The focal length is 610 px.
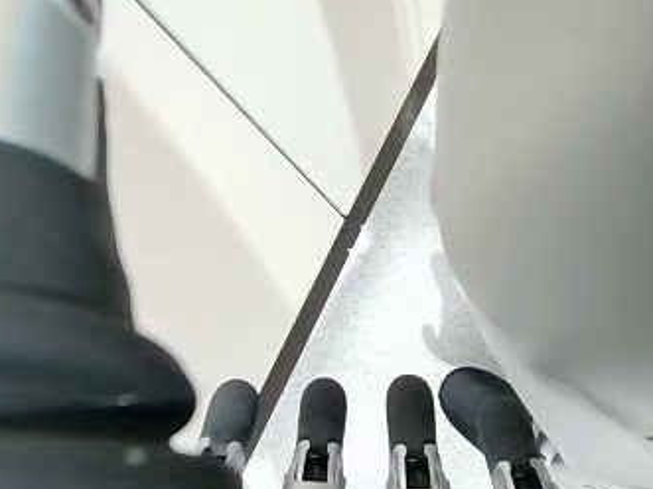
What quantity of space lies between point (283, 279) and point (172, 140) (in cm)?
17.6

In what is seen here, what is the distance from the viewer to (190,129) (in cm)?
35.2

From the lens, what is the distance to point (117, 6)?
289mm

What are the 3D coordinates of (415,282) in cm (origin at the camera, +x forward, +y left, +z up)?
(55.7, -8.1, -3.7)

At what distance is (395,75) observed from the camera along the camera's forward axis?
531 millimetres

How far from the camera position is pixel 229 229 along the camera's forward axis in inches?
16.19

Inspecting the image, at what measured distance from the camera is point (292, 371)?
1.831ft

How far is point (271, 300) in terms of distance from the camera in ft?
1.599

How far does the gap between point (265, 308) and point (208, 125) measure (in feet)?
0.561

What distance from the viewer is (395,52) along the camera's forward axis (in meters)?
0.514

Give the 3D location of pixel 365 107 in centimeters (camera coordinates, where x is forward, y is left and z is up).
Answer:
(50.7, -3.2, 11.0)

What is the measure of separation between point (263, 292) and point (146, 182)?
0.528 ft

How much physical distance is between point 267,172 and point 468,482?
1.019ft

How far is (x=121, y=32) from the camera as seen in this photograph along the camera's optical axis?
11.62 inches

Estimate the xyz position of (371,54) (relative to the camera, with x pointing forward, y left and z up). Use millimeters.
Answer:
(485, -35, 146)

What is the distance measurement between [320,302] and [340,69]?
0.209 meters

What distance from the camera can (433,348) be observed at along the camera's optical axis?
538mm
